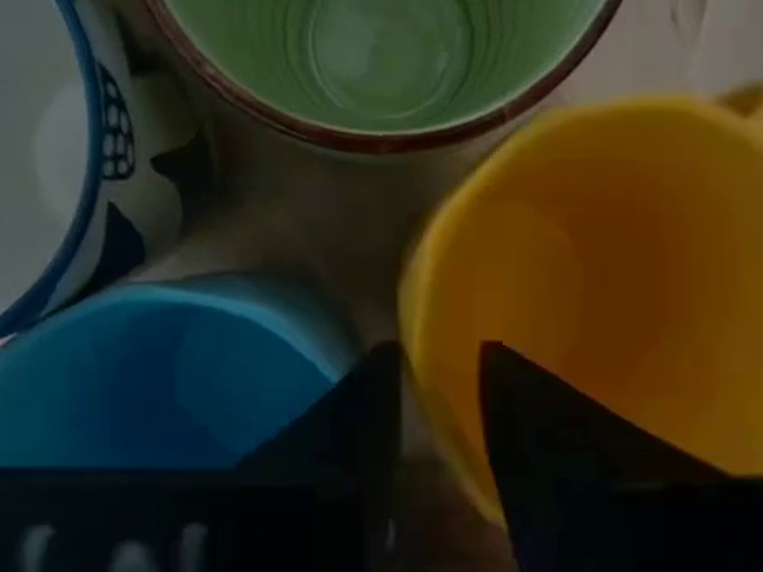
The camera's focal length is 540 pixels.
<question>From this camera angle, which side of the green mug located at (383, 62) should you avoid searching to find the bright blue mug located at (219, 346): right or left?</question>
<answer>right</answer>
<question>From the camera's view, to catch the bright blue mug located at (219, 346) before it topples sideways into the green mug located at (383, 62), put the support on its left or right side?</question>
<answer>right</answer>
